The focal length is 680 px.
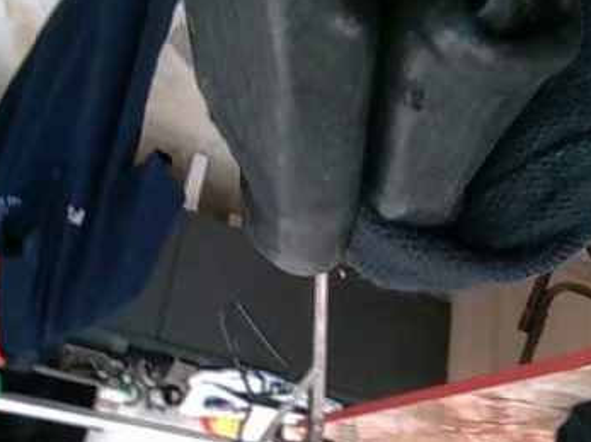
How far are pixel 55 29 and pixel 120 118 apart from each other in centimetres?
21.4

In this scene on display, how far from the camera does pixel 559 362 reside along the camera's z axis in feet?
2.336

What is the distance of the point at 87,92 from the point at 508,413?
0.704 m

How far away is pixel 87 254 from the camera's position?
0.823 metres

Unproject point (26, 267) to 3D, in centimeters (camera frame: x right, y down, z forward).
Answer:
(-32.4, 5.7, 82.8)

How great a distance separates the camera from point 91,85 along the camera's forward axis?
93.8 cm

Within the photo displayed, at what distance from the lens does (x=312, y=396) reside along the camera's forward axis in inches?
38.75

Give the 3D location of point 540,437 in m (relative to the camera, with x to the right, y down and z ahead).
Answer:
(0.366, 0.322, 0.981)

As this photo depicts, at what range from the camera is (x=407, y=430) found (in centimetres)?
104.9

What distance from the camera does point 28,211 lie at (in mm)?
904

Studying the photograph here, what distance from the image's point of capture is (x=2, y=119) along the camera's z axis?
1.022 m

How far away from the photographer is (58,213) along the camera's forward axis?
2.808 feet

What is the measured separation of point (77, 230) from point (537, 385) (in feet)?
1.884

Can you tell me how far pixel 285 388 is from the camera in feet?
4.738

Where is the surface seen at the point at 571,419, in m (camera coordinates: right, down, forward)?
(0.335, 0.239, 0.799)

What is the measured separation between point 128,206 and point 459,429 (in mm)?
574
